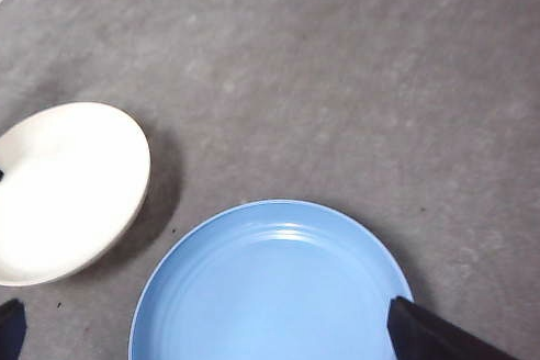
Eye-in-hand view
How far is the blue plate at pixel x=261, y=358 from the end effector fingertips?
Something like 23.8 centimeters.
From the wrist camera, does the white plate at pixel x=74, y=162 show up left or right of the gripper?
Left, no doubt.
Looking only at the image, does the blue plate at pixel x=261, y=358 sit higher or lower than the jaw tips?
In the image, the blue plate at pixel x=261, y=358 appears lower than the jaw tips.
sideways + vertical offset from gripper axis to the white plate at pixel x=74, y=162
Shift 13.6 centimeters left and 8.1 centimeters down.
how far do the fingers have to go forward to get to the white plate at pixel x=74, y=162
38.1 centimeters more.
